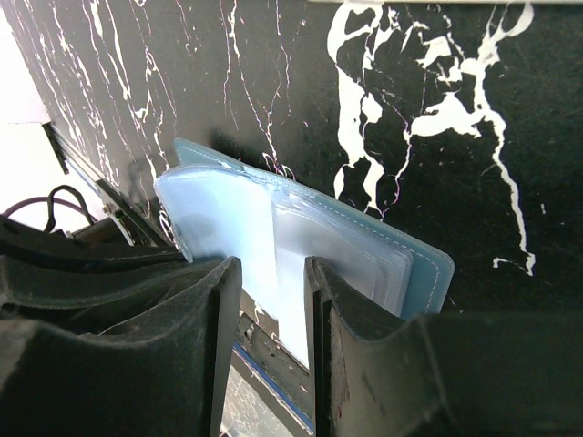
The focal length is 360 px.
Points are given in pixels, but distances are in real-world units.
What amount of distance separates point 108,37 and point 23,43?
31.8 cm

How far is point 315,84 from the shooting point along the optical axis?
0.121 metres

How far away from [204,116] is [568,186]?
0.525 ft

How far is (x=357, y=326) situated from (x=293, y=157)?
3.53 inches

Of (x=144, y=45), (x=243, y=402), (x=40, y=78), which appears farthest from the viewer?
(x=40, y=78)

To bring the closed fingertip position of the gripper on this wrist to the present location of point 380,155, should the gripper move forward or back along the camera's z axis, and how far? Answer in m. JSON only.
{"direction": "back", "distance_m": 0.035}

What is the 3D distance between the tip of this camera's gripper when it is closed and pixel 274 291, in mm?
46

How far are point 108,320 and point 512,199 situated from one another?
0.171m

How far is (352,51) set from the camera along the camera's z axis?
0.105 metres

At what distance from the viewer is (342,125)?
0.121m

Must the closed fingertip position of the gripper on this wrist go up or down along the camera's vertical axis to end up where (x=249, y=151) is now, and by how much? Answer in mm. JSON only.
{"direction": "up", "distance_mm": 50}

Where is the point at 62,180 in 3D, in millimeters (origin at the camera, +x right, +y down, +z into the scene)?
(-414, -74, 639)

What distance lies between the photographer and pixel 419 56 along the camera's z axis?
0.092 m

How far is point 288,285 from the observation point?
0.580ft

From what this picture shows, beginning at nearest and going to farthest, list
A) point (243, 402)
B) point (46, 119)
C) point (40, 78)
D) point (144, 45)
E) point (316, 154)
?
point (316, 154), point (144, 45), point (243, 402), point (40, 78), point (46, 119)

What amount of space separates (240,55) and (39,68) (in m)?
0.437

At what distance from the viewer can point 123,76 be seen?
0.810ft

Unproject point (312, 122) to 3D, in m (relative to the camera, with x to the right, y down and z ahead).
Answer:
(0.008, -0.036, 0.131)

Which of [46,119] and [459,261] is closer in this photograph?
[459,261]

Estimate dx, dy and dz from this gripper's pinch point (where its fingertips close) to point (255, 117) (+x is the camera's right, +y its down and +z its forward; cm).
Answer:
(-0.8, -6.2, 0.6)

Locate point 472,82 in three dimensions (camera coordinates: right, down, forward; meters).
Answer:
(0.043, -0.033, 0.085)

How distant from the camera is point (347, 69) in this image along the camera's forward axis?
0.359 ft

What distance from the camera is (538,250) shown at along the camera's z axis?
0.091 metres

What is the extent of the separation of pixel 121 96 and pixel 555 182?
0.279 m

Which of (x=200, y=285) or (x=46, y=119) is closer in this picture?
(x=200, y=285)

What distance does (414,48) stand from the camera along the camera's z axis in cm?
9.1

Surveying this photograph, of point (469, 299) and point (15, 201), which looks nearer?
point (469, 299)
